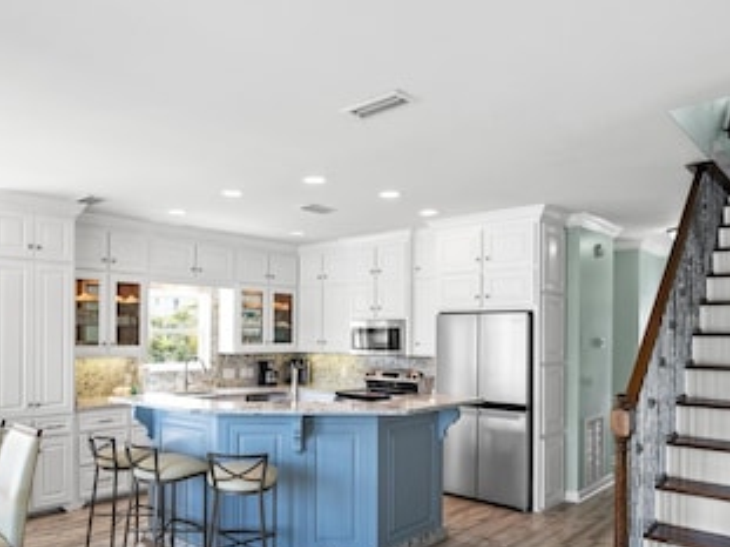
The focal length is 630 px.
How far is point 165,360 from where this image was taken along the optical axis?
642 cm

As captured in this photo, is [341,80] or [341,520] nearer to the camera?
[341,80]

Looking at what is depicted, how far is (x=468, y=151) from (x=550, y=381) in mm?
2778

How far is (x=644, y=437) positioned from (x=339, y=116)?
224cm

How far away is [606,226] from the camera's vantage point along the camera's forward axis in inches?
270

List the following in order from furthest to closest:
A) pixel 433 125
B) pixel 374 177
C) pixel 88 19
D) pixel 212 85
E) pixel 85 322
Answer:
1. pixel 85 322
2. pixel 374 177
3. pixel 433 125
4. pixel 212 85
5. pixel 88 19

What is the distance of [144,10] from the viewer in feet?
7.28

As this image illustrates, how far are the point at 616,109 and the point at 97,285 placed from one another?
4.52 metres

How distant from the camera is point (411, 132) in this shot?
12.1ft

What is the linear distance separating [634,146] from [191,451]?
3.48 meters

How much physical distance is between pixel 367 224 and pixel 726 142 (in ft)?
9.92

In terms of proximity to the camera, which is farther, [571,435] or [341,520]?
[571,435]

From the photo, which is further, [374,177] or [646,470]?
[374,177]

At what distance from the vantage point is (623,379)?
25.3 ft

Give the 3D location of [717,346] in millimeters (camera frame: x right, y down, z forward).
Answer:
(2100, 468, 4112)

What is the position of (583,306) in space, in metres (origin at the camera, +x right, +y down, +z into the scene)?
(2.09, 0.36, 6.52)

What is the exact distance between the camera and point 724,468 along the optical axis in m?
3.42

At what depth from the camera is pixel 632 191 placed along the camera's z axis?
5.34 meters

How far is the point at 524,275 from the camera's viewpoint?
5.89 meters

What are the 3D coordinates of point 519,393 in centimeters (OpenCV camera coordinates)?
(135, 110, 578)

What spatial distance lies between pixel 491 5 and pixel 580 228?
447 cm

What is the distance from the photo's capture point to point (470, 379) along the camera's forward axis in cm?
613

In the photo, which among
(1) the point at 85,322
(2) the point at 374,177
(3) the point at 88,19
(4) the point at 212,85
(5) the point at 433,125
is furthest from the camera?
(1) the point at 85,322
